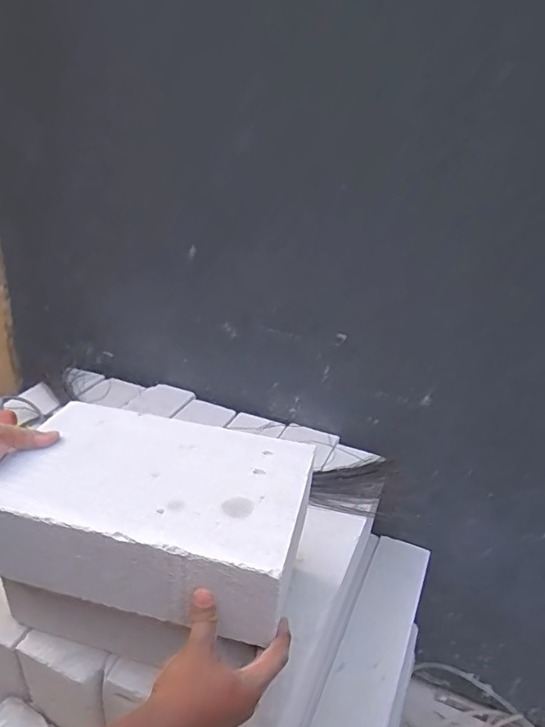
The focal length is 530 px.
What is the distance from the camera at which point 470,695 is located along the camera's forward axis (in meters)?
1.066

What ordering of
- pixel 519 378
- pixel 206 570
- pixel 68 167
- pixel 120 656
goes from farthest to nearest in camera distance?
pixel 68 167 → pixel 519 378 → pixel 120 656 → pixel 206 570

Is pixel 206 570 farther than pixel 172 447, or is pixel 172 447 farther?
pixel 172 447

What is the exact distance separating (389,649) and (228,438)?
1.560 feet

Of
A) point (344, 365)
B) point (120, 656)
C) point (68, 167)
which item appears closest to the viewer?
point (120, 656)

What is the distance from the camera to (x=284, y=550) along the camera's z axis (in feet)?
1.384

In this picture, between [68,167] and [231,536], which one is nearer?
[231,536]

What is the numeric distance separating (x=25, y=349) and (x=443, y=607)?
106.4 cm

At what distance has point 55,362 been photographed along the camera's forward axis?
1.185m

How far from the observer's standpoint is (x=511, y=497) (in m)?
0.883

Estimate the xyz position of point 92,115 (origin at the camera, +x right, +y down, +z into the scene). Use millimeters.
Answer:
(-337, -444, 1046)

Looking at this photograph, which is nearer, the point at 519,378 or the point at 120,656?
the point at 120,656

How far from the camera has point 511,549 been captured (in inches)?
35.96

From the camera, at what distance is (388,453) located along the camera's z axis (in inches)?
37.37

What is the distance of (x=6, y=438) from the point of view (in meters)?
0.500

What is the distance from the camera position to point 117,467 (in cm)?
51.8

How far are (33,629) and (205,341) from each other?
24.69 inches

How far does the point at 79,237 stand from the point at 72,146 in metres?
0.161

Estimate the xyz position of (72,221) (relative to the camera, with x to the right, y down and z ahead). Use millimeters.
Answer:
(-409, -277, 1110)

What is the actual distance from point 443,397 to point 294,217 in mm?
368

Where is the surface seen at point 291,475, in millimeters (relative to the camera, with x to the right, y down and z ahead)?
(19, 116, 523)

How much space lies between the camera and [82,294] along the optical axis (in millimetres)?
1141

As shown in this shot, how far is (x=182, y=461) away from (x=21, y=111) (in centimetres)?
89.2
